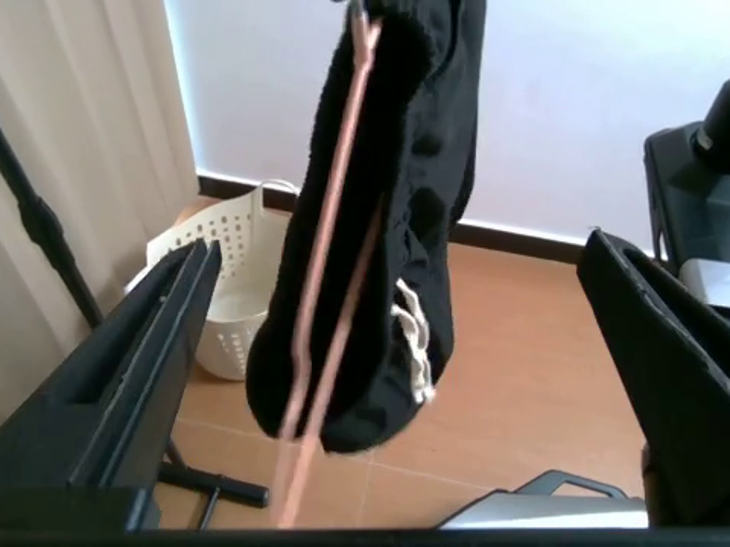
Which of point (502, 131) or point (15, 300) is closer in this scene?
point (15, 300)

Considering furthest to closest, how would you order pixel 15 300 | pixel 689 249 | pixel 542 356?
pixel 542 356
pixel 15 300
pixel 689 249

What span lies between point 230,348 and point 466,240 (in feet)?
3.099

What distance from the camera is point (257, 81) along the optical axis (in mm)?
1458

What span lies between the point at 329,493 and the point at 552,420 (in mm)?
610

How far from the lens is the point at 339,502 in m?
1.141

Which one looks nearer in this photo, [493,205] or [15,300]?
[15,300]

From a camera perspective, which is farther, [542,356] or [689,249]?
[542,356]

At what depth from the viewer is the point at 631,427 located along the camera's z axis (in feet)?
4.148

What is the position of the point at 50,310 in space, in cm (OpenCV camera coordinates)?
(-73.4, 8.7, 112.8)

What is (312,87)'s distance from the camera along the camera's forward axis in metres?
1.422

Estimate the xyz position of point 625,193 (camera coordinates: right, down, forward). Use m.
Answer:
(0.787, -0.242, 1.482)

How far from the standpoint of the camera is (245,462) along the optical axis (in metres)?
1.161

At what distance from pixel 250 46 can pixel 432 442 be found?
119.6cm

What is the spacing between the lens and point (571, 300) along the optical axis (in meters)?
1.568

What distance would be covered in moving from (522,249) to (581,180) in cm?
32.1

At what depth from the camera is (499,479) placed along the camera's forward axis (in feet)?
3.892

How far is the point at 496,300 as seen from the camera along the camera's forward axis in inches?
62.12

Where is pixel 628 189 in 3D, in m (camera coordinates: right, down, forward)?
(0.789, -0.253, 1.468)

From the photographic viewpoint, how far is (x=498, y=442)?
124.9cm

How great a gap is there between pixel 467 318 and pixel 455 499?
0.551 m

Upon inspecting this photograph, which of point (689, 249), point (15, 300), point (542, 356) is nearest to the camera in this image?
point (689, 249)

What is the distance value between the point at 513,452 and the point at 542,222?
0.762 meters
